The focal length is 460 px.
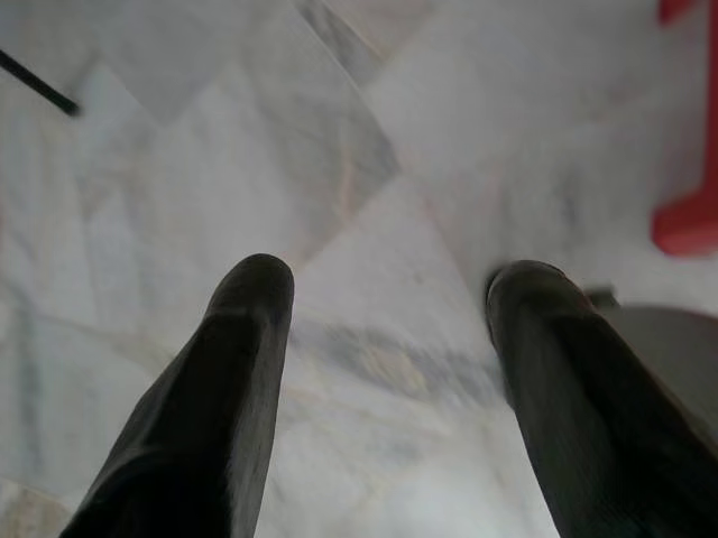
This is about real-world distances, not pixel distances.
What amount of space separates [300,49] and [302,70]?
0.111 ft

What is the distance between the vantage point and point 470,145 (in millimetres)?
627

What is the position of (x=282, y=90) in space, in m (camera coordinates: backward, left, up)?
(-0.711, 0.127, 0.280)

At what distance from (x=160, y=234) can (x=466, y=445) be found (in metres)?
0.598

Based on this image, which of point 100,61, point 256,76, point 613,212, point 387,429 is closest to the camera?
point 613,212

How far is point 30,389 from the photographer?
2.800ft

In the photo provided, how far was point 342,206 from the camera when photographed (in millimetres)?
667

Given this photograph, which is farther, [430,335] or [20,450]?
[20,450]

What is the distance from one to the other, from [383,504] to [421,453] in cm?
9.7

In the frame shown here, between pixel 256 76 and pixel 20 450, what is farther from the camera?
pixel 20 450

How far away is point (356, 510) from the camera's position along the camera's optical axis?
66.2cm

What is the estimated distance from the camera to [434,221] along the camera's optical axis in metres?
0.636

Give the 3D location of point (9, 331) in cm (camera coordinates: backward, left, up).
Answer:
(-86.4, 67.3, -11.7)

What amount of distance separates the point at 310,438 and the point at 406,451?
0.144 metres

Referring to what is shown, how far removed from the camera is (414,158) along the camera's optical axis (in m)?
0.644

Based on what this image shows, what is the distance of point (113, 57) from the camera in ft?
2.714

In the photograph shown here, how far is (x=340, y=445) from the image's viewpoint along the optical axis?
0.666m

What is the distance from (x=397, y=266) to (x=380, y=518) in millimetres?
363

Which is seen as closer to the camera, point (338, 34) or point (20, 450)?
point (338, 34)

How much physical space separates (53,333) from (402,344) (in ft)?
2.162

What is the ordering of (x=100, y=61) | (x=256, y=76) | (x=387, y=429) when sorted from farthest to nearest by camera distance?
(x=100, y=61) > (x=256, y=76) > (x=387, y=429)

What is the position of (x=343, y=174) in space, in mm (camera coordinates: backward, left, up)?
(-669, 28, 139)

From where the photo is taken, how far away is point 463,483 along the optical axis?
625mm
